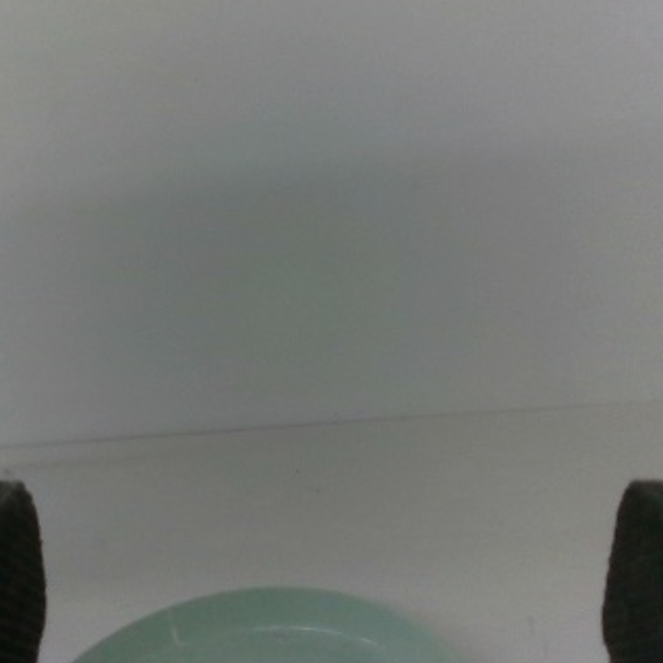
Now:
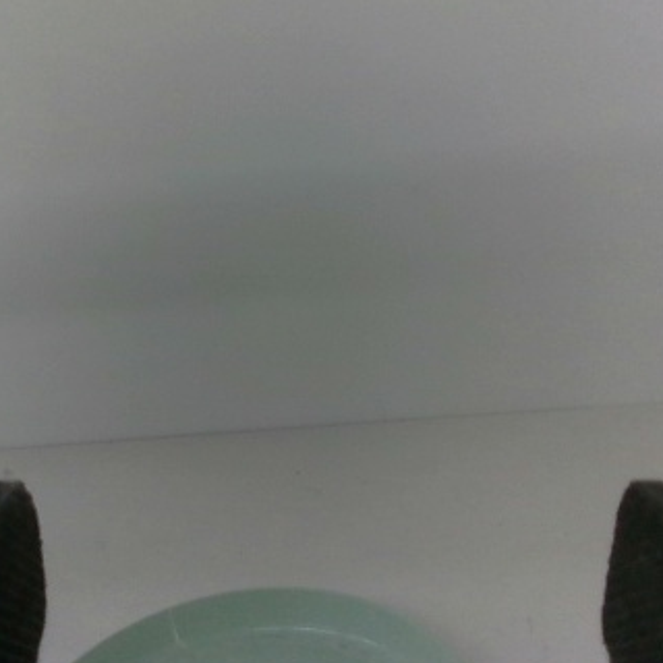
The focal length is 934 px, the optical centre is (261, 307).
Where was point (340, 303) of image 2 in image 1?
[339, 300]
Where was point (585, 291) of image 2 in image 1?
[585, 288]
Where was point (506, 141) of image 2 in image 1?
[506, 138]
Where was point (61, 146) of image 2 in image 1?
[58, 142]
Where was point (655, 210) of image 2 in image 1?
[656, 206]
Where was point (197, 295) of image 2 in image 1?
[196, 292]
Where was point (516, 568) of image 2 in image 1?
[517, 567]
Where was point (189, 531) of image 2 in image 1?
[188, 530]
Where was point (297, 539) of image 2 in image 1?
[296, 538]
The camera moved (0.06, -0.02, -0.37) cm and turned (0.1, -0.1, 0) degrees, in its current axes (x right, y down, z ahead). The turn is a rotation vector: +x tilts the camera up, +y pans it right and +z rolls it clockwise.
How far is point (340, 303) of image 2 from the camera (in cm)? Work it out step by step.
Match in image 1: (339, 300)
Lens distortion: small
With the camera's turn undone = (339, 300) rotated by (-0.1, 0.1, 0) degrees = (341, 302)
Disparity in x = 341 − 340 = 1 px, too small to triangulate
Depth ≈ 63.5 cm
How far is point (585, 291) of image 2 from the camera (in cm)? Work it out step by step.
Match in image 1: (585, 288)
Lens distortion: small
With the camera's turn undone = (585, 288) rotated by (-0.1, 0.1, 0) degrees = (587, 290)
Disparity in x = 587 − 585 = 2 px, too small to triangulate
Depth ≈ 62.0 cm
